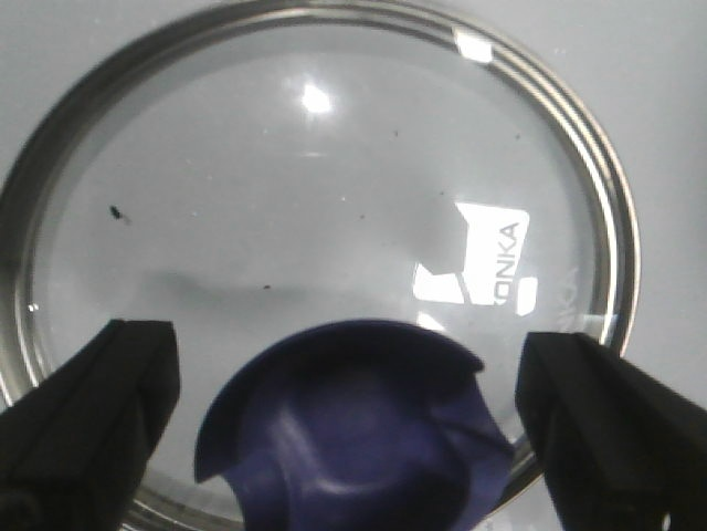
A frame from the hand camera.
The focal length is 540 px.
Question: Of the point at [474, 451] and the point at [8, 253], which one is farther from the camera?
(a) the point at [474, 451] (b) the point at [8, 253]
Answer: (b)

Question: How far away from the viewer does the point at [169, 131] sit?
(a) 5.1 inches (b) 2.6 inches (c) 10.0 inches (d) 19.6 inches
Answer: (a)

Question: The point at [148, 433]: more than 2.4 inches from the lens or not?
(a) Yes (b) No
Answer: (a)

